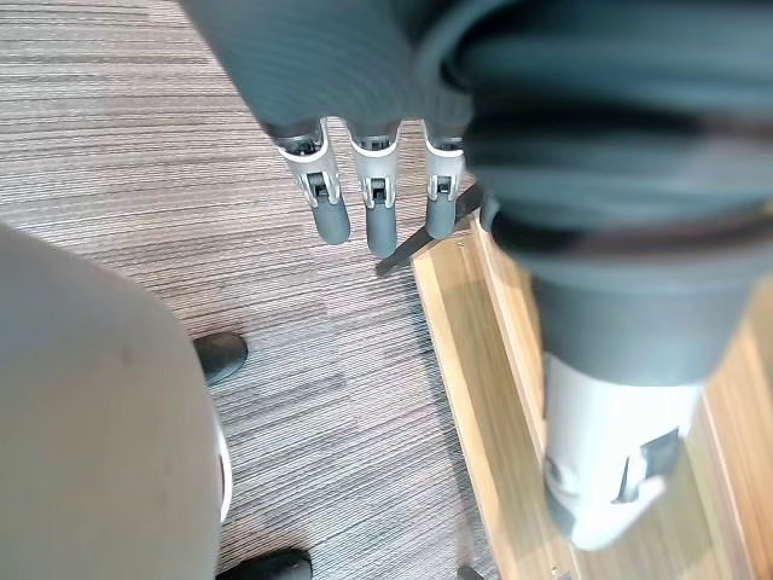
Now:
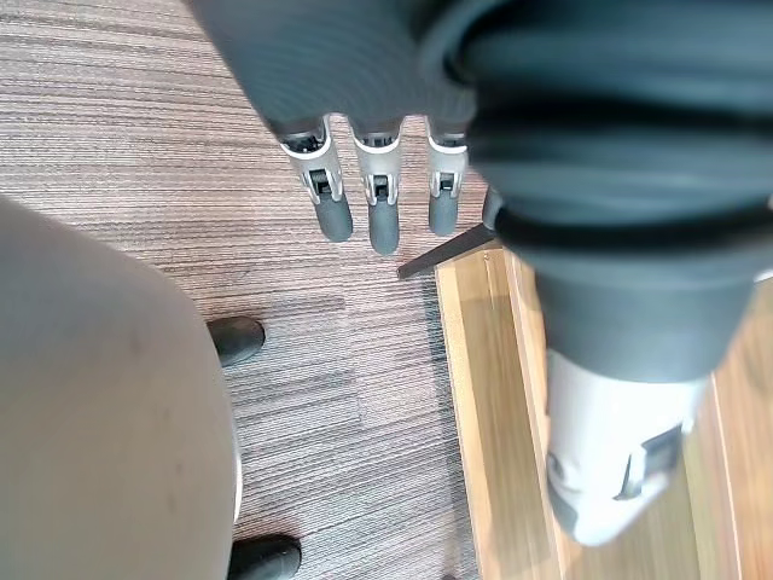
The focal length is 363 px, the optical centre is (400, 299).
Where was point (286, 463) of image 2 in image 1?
[286, 475]
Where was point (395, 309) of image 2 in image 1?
[378, 308]
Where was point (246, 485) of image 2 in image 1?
[247, 502]
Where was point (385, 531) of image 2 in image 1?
[395, 529]
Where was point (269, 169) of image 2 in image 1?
[233, 182]
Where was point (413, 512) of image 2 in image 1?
[421, 508]
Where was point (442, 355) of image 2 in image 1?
[430, 347]
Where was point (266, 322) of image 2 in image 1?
[248, 335]
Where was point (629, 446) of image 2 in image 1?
on the gripper
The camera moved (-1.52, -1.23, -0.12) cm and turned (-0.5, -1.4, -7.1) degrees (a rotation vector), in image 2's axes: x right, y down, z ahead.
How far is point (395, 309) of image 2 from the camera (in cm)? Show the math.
Match in image 1: (378, 308)
Lens distortion: small
Corrected for the turn = (378, 308) rotated by (0.5, 1.4, 7.1) degrees = (386, 303)
Shift in x = 386 - 395 = -9 px, too small to triangulate
Depth ≈ 59.9 cm
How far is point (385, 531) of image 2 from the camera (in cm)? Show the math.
Match in image 1: (395, 529)
Lens distortion: small
Corrected for the turn = (395, 529) rotated by (0.5, 1.4, 7.1) degrees = (376, 523)
Shift in x = 376 - 385 = -9 px, too small to triangulate
Depth ≈ 56.6 cm
